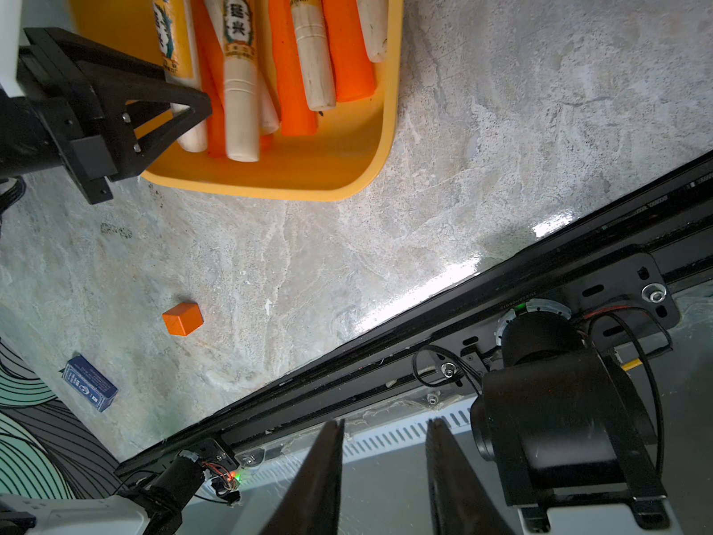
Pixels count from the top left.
Question: What's the depth to the surface at 432,186? Round it.
Answer: ~0.26 m.

Question: the depth at the small orange cube seen at 182,319? Round it.
Answer: ~0.40 m.

Question: Tell me the distance from the camera to the surface at 571,82. Round it.
Answer: ~0.20 m.

Question: In this picture, how far from the camera is the surface at 78,60? Round it.
Answer: ~0.19 m.

Question: Say which is nearer to the lens: the surface at 61,493 or the surface at 513,109.
Answer: The surface at 513,109.

